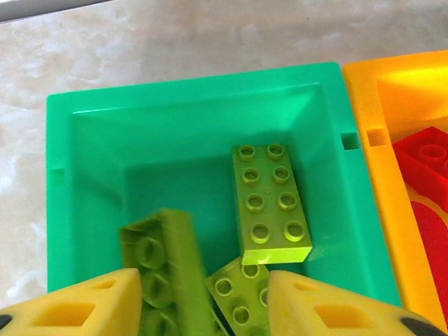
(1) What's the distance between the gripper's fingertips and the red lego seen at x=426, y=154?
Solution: 165 mm
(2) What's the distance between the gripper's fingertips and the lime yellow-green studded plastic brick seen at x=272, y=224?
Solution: 64 mm
